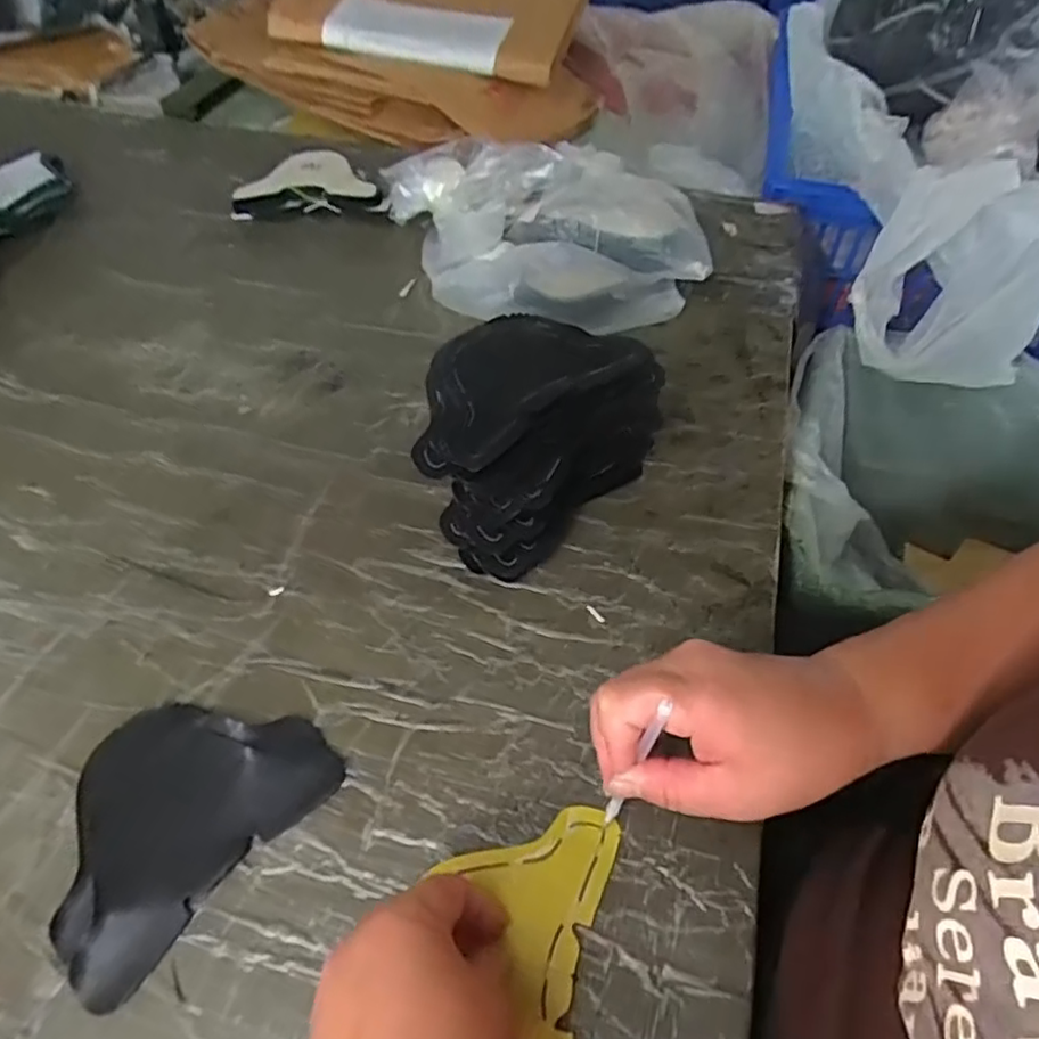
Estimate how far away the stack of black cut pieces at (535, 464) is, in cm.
46.6
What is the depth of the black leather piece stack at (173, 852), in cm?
36.6
